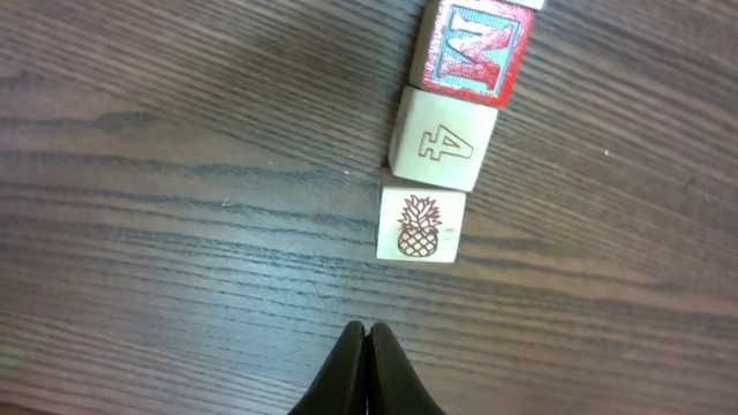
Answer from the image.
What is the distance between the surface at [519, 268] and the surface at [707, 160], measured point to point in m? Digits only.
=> 0.092
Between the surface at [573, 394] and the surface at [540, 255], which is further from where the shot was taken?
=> surface at [573, 394]
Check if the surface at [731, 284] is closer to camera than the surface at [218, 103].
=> no
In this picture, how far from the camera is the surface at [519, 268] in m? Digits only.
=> 0.178
